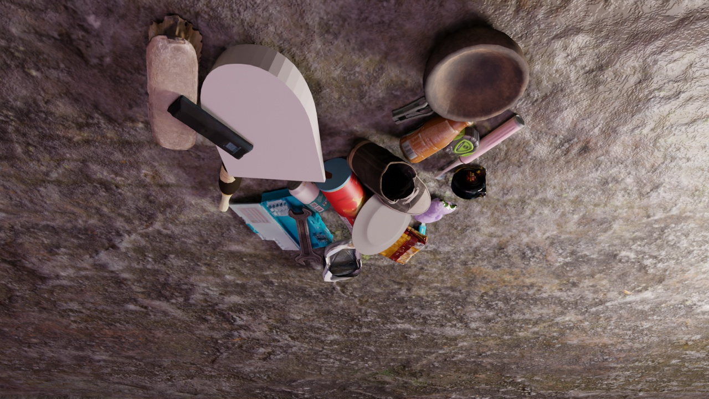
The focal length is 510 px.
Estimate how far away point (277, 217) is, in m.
1.200
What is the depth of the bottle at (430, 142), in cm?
93.0
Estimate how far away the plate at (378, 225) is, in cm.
112.5
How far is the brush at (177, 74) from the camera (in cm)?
86.0
